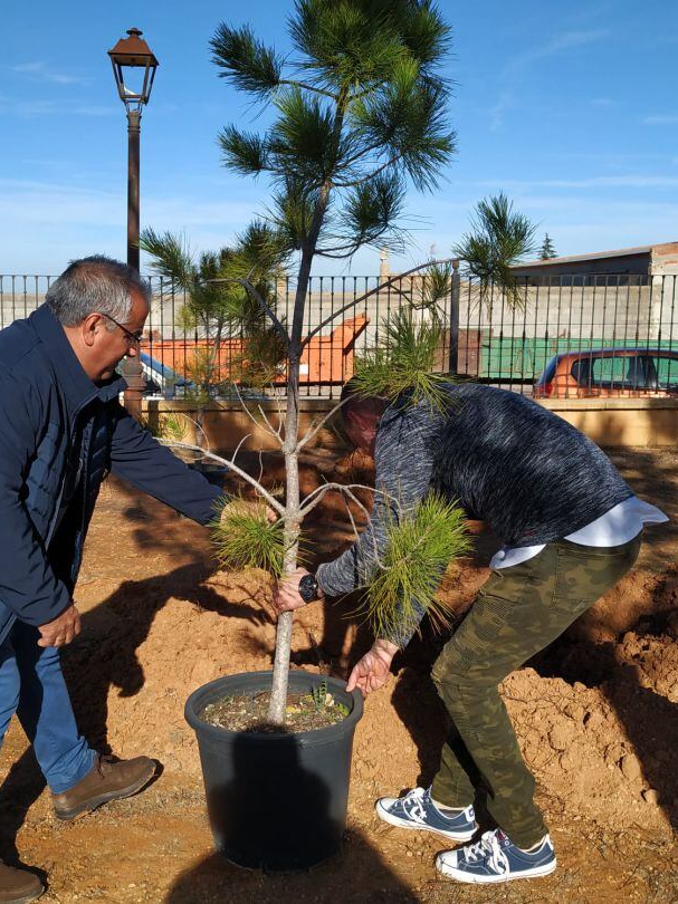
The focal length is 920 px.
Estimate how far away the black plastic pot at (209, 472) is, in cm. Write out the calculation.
Edges: (191, 467), (227, 479)
Physical size: about 14.4 cm
Size in the image = sqrt((227 - 191)^2 + (479 - 467)^2) = 38 px
Distance = focal length * physical size / size in the image = 920 * 14.4 / 38 = 348.6 cm
